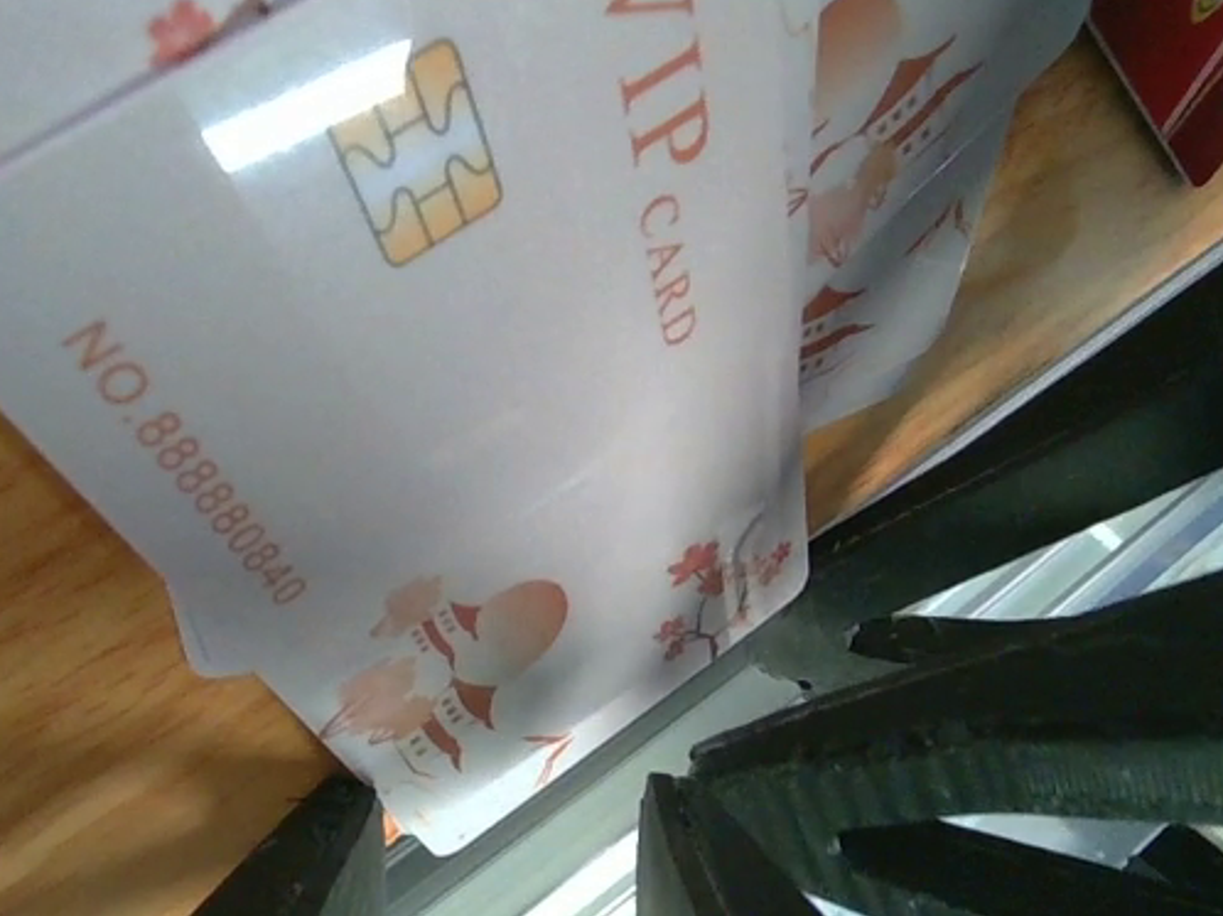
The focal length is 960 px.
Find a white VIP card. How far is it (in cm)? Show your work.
Position in the image: (384, 315)
Edge pixels: (147, 561), (779, 93)
Size in the image = √((779 − 147)² + (561 − 93)²) = 786 px
Real size ≈ 5.6 cm
Distance from the camera = focal length × real size ÷ size in the image = 960 × 5.6 ÷ 786 = 6.8 cm
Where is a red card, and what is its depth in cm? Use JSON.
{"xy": [1197, 1], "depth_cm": 9.9}
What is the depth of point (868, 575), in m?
0.113
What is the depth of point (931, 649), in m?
0.116
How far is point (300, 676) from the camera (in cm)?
7.8
